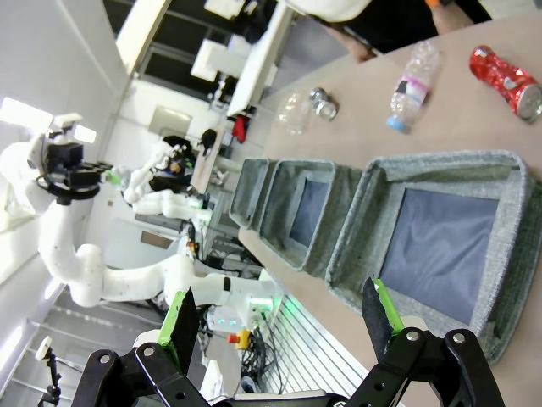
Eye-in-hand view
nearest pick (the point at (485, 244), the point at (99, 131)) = the point at (485, 244)
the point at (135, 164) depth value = 5585 millimetres
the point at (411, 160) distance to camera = 381 millimetres
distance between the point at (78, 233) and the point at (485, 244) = 5823 millimetres
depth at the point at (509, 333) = 239 millimetres
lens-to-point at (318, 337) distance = 800 millimetres
